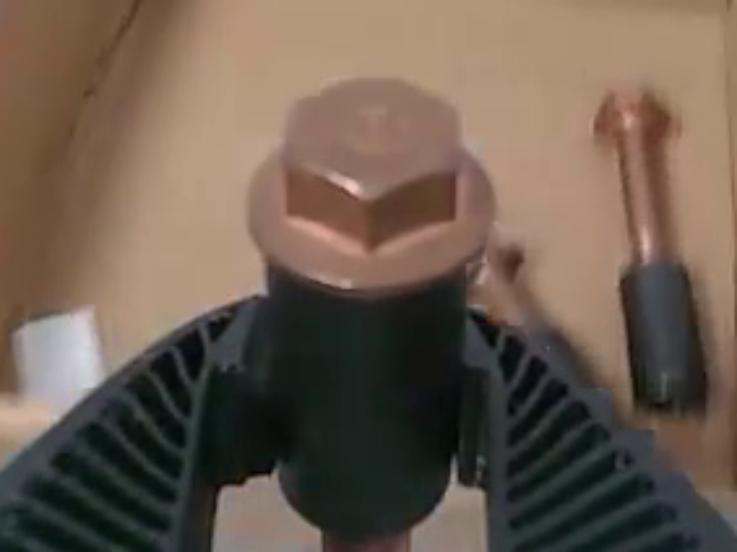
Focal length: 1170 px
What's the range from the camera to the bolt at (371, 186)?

9.9 cm

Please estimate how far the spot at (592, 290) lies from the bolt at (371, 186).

21.6 cm

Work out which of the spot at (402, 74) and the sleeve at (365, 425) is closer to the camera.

The sleeve at (365, 425)

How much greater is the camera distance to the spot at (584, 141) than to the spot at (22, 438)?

10.4 cm

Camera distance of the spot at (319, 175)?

10.0 cm

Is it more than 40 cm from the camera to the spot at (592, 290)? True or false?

False

